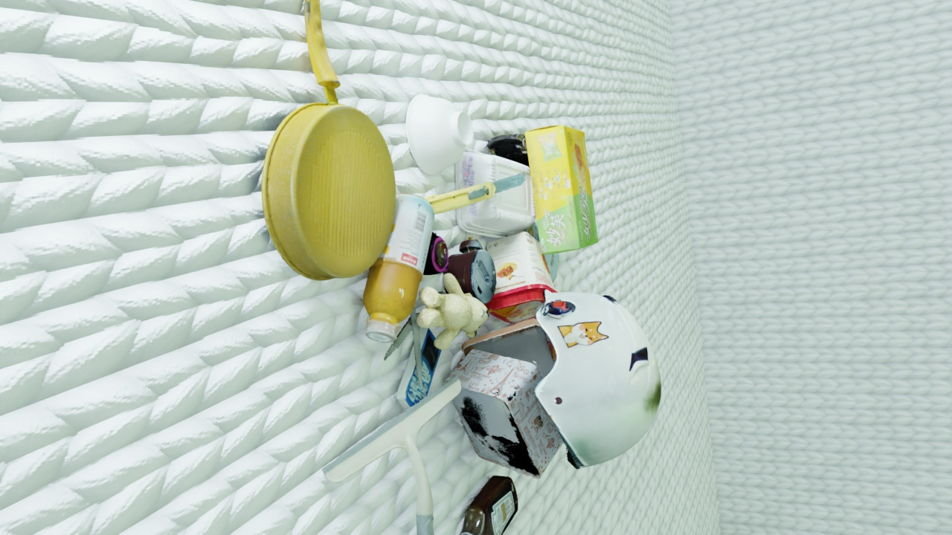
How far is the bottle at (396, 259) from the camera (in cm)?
85.0
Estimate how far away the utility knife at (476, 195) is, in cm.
102.0
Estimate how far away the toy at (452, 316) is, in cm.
91.2
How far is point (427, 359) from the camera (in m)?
0.910
